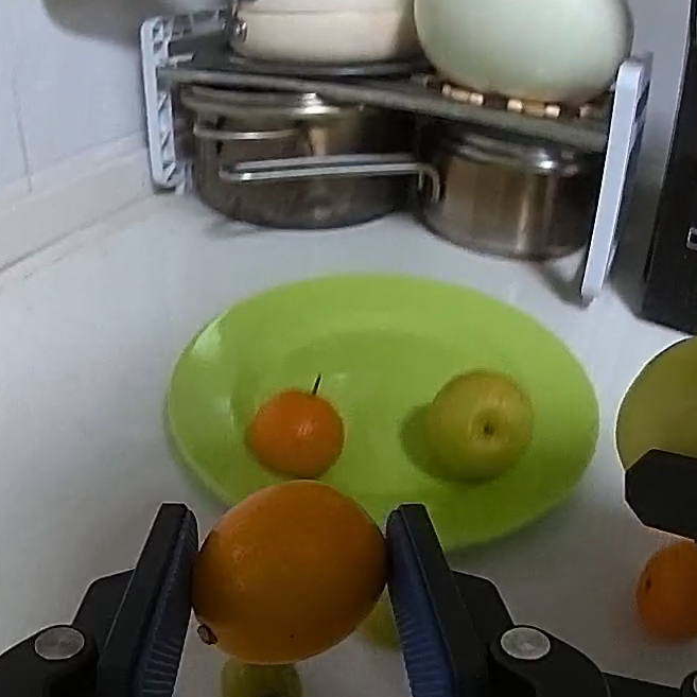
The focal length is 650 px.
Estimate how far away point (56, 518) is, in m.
0.282
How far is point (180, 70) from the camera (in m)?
0.500
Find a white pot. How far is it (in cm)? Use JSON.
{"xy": [519, 1], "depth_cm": 33.9}
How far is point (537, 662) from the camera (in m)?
0.072
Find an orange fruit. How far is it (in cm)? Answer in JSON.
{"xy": [289, 571], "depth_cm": 10.4}
